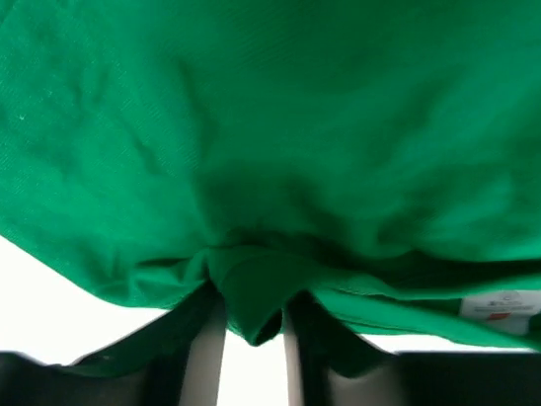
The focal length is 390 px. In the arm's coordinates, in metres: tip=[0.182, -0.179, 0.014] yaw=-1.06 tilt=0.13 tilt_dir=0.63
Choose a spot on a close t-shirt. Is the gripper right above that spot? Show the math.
Close t-shirt: at (272, 148)
Where the gripper would land: (254, 287)
Offset right in the image ≈ 0.007 m
Offset up in the image ≈ 0.065 m
Image right, in the arm's axes = (cos(yaw), sin(yaw)) = (cos(-1.06), sin(-1.06)) = (0.489, -0.872)
Image up, in the arm's axes = (-sin(yaw), cos(yaw)) = (0.872, 0.489)
Move = offset right × image right + offset up × image up = 0.007 × (0.489, -0.872) + 0.065 × (0.872, 0.489) = (0.060, 0.026) m
New position = tip + move = (0.182, -0.179) + (0.060, 0.026) = (0.242, -0.153) m
Distance to move = √(0.060² + 0.026²) = 0.065 m
Lined up (within 0.02 m)? 0.065 ≥ 0.02, so no
